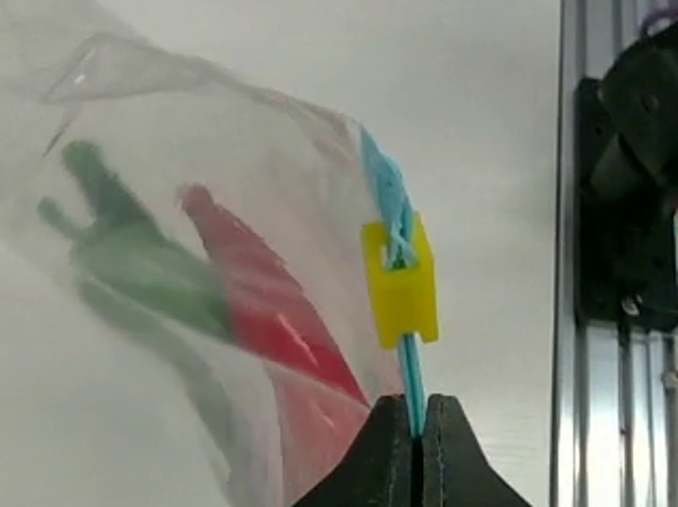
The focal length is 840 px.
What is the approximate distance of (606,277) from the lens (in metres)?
0.536

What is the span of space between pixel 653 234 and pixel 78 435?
380 millimetres

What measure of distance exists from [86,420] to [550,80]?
1.326ft

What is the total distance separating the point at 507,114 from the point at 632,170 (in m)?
0.119

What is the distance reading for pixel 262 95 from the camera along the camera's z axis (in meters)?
0.578

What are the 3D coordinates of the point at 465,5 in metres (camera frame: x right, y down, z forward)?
(0.098, -0.190, 0.647)

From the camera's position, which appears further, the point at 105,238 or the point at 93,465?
the point at 105,238

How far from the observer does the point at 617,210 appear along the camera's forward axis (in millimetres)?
543

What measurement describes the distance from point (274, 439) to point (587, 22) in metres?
0.415

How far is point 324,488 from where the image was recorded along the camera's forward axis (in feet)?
0.324

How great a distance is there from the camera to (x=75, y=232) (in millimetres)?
516

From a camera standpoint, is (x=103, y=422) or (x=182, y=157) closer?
(x=103, y=422)

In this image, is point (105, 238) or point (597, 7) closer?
point (105, 238)

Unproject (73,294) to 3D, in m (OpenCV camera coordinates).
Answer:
(-0.153, 0.024, 0.499)

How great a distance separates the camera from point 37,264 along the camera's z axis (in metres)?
0.504

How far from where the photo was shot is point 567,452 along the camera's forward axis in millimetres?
486

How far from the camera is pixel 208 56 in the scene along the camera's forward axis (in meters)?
0.591

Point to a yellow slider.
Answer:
(403, 281)
